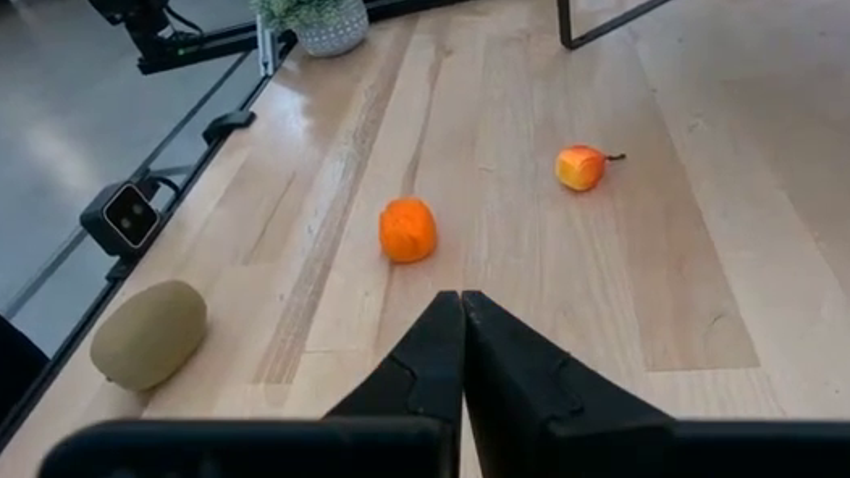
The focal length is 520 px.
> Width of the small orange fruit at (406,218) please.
Roughly 1.4 inches
